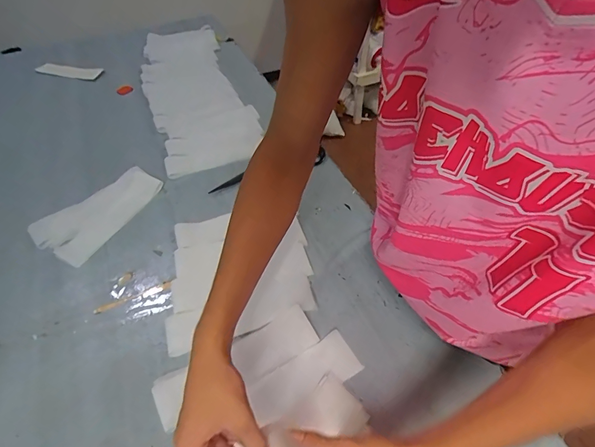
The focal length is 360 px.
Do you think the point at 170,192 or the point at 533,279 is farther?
the point at 170,192

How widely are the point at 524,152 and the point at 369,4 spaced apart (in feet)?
0.589

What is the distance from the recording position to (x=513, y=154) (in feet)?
0.736

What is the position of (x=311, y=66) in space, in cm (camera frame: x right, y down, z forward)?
(1.3, -13.8, 31.8)

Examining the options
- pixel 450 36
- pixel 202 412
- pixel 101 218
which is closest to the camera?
pixel 450 36

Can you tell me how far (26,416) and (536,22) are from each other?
0.715 m

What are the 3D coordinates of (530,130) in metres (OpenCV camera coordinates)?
(0.136, -0.054, 0.210)

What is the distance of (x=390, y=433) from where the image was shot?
1.538 ft

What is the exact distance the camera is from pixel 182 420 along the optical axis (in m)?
0.331

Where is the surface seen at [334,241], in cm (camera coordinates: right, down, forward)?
(7.3, 3.5, 70.4)

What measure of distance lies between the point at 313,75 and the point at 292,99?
2.9 centimetres

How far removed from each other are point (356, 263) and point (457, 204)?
393mm

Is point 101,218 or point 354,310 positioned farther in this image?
point 101,218

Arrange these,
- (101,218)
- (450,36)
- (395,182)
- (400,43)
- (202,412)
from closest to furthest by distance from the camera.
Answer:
(450,36) < (400,43) < (202,412) < (395,182) < (101,218)

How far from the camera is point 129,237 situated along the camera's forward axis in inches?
28.53

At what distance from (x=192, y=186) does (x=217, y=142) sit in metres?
0.153

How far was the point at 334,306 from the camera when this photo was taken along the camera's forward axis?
0.602m

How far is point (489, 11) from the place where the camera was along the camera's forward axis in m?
0.193

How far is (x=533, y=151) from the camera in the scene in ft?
0.701

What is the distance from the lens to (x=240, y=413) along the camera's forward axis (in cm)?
32.9

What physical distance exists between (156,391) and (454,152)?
0.496 meters

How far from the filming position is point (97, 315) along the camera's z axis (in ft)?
2.042

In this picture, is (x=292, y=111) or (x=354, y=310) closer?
(x=292, y=111)
